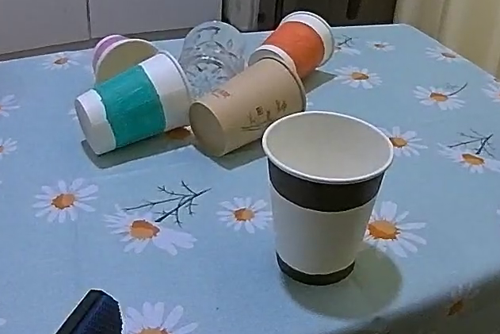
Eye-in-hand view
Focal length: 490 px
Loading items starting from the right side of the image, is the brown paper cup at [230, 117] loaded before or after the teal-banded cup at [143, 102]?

Before

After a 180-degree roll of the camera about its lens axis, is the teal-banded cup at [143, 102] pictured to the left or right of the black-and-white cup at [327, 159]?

Right

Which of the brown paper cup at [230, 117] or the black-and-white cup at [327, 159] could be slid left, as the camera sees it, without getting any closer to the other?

The brown paper cup

